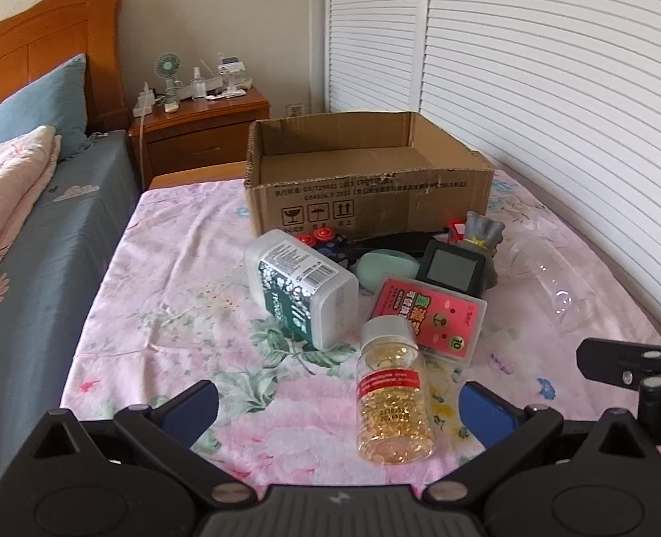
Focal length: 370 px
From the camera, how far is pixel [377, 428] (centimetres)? 19.0 centimetres
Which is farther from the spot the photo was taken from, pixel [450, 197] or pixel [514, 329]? Pixel [450, 197]
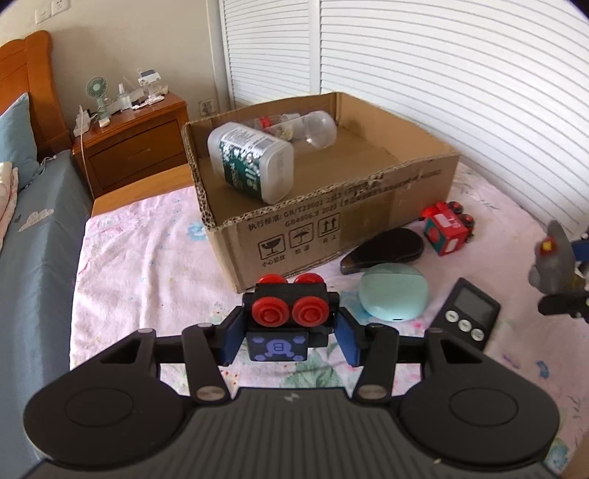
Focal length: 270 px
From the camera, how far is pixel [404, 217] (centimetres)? 25.5 centimetres
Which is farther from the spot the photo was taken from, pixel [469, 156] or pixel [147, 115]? Pixel [147, 115]
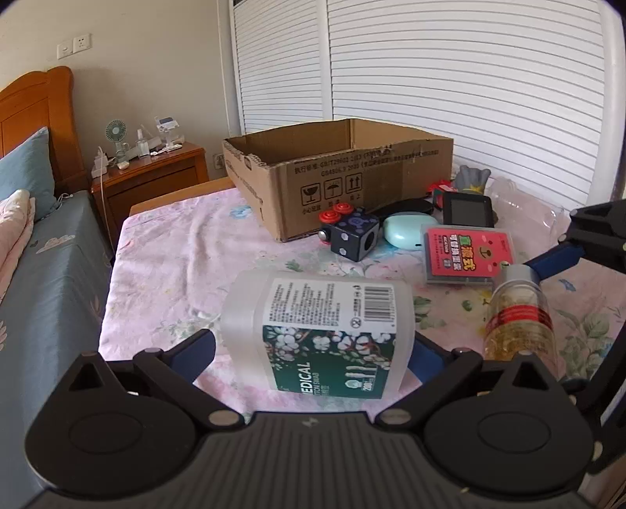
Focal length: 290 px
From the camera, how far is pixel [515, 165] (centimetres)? 46.4 centimetres
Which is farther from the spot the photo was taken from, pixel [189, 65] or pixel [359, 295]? Pixel [189, 65]
